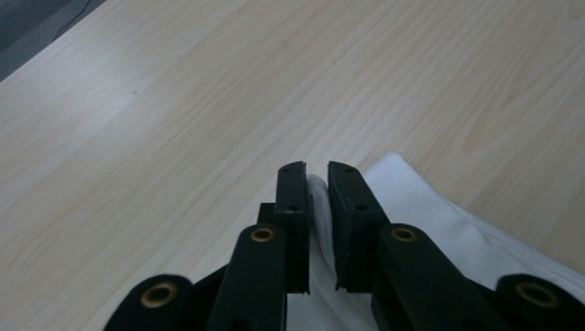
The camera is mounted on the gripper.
Looking at this photo, what's the depth of the cloth @ (442, 221) (mm)? Answer: 179
whats closer to the camera point (273, 37) or the white fabric @ (318, 207) Answer: white fabric @ (318, 207)
Tell me how far into the scene point (414, 264) sits, measured from the camera. (Unit: mm) Answer: 60
Out of point (87, 18) and point (239, 210), which is closer in? Answer: point (239, 210)
From this vantage point, how far off is point (141, 31) (mm)? Answer: 278
For this image, is the camera closer to point (148, 37) or not, when compared with point (345, 179)? Reply YES or NO. Answer: NO
